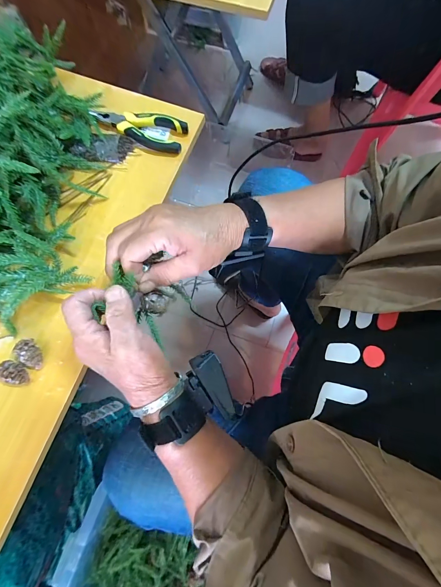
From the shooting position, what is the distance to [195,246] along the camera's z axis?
0.825ft

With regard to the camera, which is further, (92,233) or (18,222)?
(92,233)

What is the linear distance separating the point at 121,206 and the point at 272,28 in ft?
3.288

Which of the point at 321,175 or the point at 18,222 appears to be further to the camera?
the point at 321,175

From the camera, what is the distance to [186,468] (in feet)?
0.813

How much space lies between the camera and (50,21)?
0.919m

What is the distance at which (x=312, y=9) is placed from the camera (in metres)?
0.608

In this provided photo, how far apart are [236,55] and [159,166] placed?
0.920m

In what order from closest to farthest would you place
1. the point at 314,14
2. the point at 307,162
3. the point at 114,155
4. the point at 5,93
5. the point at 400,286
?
1. the point at 400,286
2. the point at 5,93
3. the point at 114,155
4. the point at 314,14
5. the point at 307,162

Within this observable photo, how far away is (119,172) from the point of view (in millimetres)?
397

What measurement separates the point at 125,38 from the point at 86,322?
3.833 feet

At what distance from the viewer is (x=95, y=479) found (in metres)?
0.576

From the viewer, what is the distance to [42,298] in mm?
358

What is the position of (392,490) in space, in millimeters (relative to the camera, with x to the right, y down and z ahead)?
(81, 93, 131)

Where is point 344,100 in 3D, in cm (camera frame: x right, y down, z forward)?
(43.3, -67.7, 94.1)

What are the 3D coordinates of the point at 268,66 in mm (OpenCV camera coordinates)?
(191, -893, 1062)

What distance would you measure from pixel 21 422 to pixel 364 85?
1.271 metres

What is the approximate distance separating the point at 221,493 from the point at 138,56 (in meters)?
1.339

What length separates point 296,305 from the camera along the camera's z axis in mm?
454

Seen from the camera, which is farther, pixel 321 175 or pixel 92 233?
pixel 321 175

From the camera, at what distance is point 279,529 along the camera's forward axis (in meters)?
0.241

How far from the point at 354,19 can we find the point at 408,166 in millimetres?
695

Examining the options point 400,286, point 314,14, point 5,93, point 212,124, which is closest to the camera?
point 400,286
